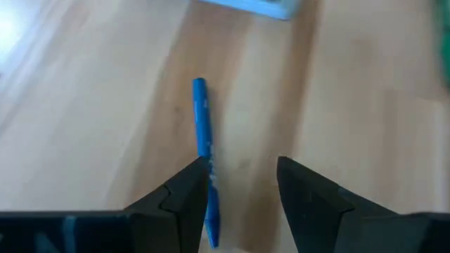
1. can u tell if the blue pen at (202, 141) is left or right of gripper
left
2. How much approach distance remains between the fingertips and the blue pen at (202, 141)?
1.5 centimeters
